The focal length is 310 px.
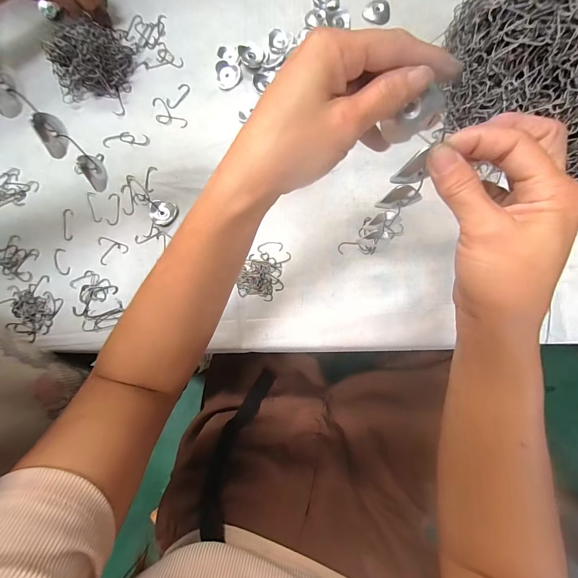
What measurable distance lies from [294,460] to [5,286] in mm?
440

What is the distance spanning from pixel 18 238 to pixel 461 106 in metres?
0.597

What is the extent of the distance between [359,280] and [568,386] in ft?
3.890

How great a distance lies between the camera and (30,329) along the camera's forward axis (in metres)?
0.390

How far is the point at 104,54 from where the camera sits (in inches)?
15.87

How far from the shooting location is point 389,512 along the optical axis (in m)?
0.374

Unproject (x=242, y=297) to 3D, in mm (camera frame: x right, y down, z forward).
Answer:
(-60, 10, 390)

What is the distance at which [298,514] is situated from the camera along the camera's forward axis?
324 millimetres

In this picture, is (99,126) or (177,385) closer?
(177,385)

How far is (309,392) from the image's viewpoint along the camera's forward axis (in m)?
0.477

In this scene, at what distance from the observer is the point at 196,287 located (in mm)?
201

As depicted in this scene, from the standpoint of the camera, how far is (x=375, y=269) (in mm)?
385

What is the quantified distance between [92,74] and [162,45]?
10.8 centimetres

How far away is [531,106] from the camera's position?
1.090 feet

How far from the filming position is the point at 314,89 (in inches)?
5.81

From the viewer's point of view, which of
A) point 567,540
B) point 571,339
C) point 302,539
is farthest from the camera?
point 567,540

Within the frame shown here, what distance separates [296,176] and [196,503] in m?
0.364

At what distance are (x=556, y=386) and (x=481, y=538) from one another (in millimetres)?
1219

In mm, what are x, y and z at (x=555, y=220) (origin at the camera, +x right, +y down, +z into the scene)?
(132, -34, 151)

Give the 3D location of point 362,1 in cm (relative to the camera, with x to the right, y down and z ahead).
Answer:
(10.2, -40.2, 42.6)

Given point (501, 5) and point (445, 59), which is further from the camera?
point (501, 5)

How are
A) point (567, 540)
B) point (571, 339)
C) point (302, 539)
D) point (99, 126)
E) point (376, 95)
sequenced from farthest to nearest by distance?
point (567, 540), point (99, 126), point (571, 339), point (302, 539), point (376, 95)
